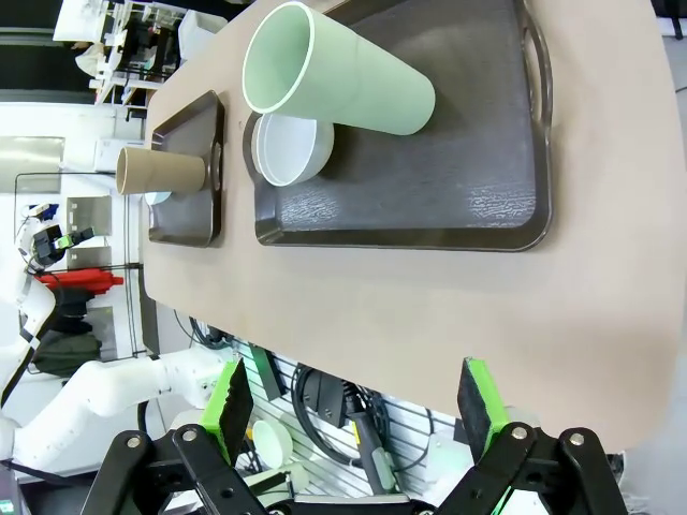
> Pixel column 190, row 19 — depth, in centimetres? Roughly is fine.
218
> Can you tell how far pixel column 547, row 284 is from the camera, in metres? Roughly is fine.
0.28
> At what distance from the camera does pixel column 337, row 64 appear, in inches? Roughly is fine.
9
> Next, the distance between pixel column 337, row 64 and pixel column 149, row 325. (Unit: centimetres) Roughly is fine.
425
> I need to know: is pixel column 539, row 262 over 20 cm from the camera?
yes
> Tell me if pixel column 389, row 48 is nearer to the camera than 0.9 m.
yes
